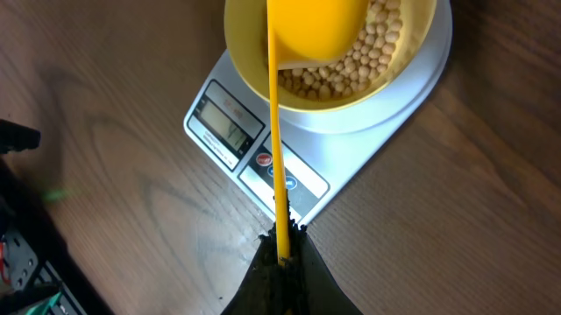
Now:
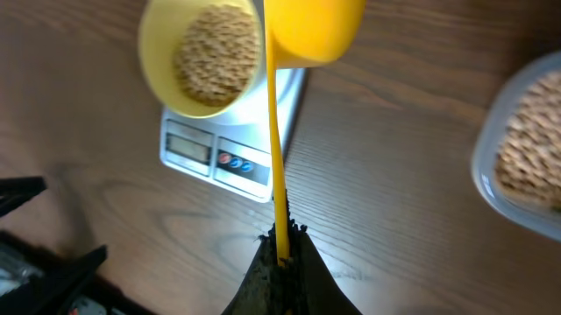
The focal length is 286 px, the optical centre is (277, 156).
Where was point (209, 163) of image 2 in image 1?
[241, 156]
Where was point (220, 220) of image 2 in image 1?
[220, 224]
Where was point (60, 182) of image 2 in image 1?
[48, 90]
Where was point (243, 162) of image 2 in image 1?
[286, 175]
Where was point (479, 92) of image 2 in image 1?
out of view
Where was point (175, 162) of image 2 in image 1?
[199, 135]
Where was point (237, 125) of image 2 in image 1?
[301, 129]
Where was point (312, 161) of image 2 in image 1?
[370, 212]
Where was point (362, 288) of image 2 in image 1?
out of view
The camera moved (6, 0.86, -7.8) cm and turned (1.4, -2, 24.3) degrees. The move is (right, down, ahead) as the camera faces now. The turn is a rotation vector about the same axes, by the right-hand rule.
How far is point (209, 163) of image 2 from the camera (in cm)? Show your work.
In image 1: (241, 156)
Lens distortion: small
With the camera's turn undone = (241, 156) rotated by (-1.4, 2, -24.3) degrees = (255, 175)
Disparity in x = 255 - 209 = 46 px
Pixels from centre = 255 - 277 = -22 px
Depth = (focal length * move right - pixels from centre * move ahead) / disparity = (286 * 6 - (-22) * (-7.8)) / 46 = (1716 - 171.6) / 46 = 1544.4 / 46 = 33.6 cm
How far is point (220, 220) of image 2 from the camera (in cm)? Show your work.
In image 1: (220, 224)
Lens distortion: small
With the camera's turn undone = (220, 224) rotated by (-1.4, 2, -24.3) degrees = (264, 246)
Disparity in x = 264 - 220 = 44 px
Pixels from centre = 264 - 277 = -13 px
Depth = (focal length * move right - pixels from centre * move ahead) / disparity = (286 * 6 - (-13) * (-7.8)) / 44 = (1716 - 101.4) / 44 = 1614.6 / 44 = 36.7 cm
